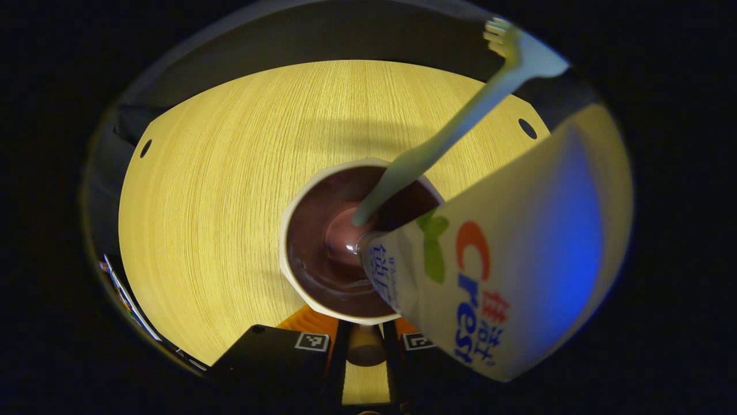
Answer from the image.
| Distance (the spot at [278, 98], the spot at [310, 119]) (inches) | 3.9 |
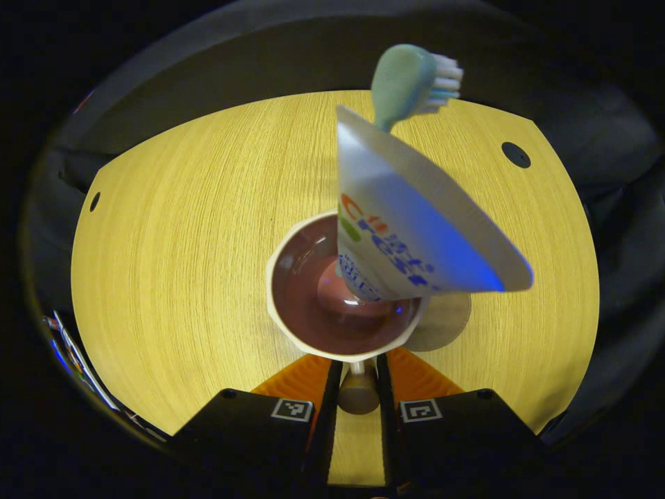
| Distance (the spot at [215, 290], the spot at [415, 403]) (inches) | 10.1 |
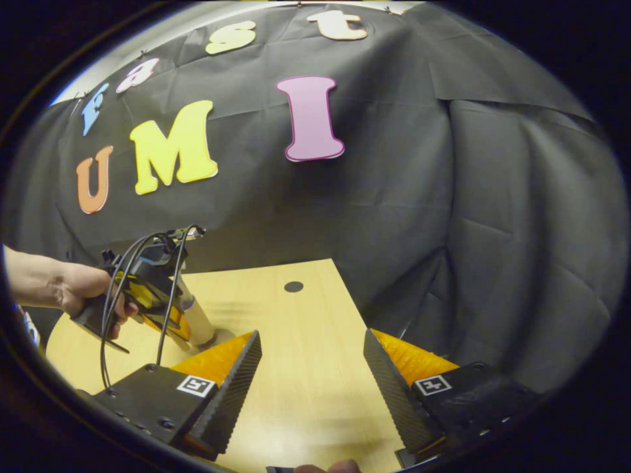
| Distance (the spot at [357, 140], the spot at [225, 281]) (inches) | 23.7 |
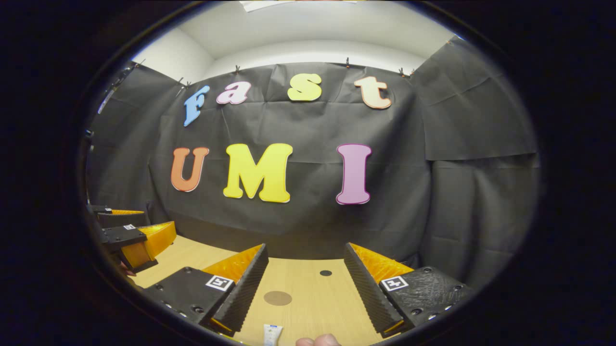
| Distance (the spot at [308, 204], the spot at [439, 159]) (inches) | 28.6 |
